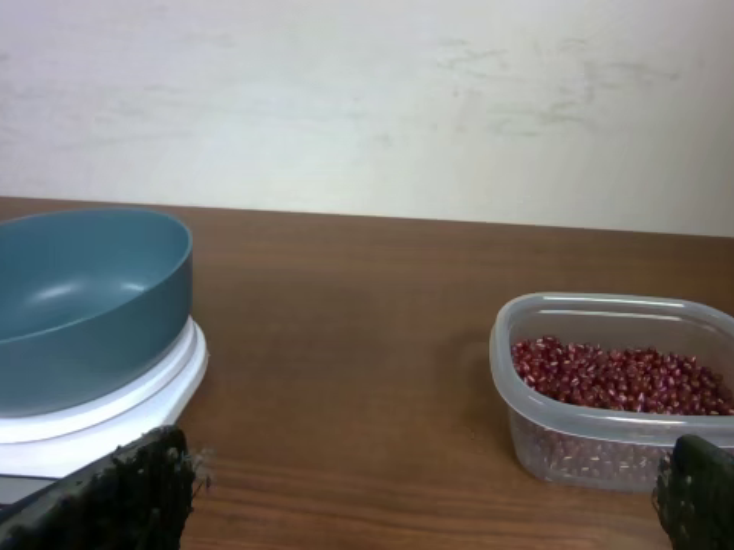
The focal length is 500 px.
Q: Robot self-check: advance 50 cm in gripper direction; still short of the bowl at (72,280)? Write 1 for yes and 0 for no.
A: 0
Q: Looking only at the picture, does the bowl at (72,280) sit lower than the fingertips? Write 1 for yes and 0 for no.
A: 0
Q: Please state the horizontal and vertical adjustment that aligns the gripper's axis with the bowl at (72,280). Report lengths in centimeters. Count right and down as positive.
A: [-26.8, 8.4]
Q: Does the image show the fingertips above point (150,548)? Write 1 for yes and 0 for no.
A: 1
